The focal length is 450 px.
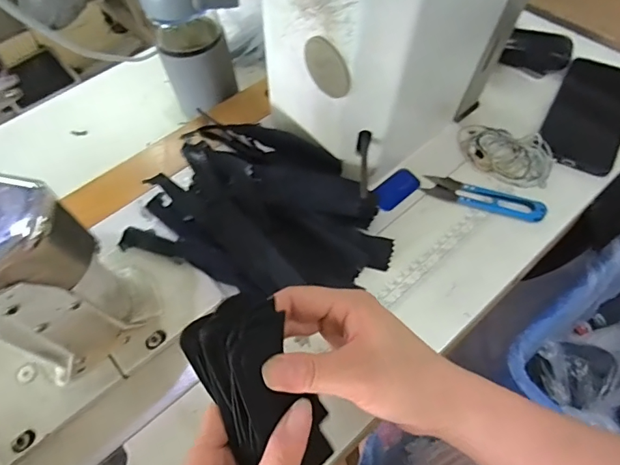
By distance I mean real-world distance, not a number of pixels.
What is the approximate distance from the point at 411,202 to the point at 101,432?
329 millimetres

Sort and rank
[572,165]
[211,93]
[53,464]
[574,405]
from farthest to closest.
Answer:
[574,405] > [211,93] > [572,165] > [53,464]

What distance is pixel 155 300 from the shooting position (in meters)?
0.382

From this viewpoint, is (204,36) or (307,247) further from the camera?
(204,36)

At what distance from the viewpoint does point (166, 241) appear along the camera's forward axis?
397 millimetres

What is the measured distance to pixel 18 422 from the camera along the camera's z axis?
1.129 ft

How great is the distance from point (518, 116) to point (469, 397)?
351 mm

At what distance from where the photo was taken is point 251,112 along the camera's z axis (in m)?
0.487

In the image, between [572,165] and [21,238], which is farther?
[572,165]

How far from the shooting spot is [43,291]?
0.837ft

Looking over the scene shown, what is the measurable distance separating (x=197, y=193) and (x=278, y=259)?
94mm

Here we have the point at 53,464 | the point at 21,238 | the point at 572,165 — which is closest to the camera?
the point at 21,238

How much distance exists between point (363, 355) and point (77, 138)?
1.444 feet

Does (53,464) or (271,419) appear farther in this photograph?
(53,464)

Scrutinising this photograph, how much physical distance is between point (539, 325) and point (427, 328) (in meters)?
0.248

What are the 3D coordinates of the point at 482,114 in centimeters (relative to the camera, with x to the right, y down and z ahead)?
(19.6, -13.3, 50.6)

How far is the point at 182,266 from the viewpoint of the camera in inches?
15.63

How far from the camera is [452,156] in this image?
0.464 metres

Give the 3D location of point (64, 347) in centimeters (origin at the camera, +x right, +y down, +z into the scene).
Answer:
(-16.5, 7.7, 30.9)

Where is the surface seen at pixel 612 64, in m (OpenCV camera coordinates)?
(0.354, -0.197, 0.519)

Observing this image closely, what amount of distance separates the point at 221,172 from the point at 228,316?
196 mm

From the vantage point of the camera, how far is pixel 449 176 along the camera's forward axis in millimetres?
456

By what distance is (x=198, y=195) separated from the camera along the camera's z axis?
1.324 feet
